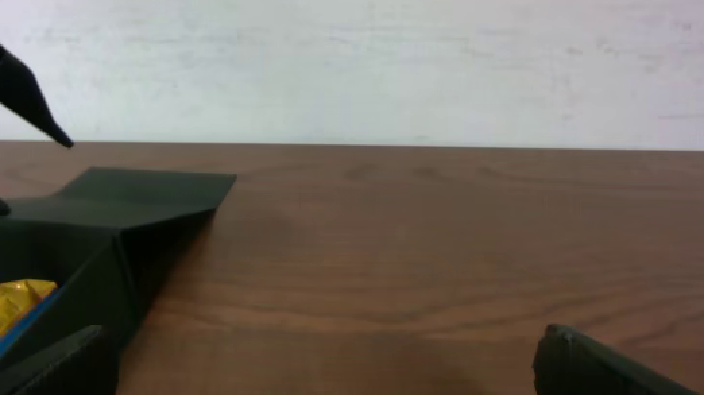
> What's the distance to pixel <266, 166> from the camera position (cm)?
55.2 cm
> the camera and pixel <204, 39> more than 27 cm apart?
yes
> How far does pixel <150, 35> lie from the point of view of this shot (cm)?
55.5 cm
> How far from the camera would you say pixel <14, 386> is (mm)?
65 mm
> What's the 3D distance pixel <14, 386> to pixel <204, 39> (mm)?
563 mm
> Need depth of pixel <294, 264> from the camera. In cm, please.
38.6 cm
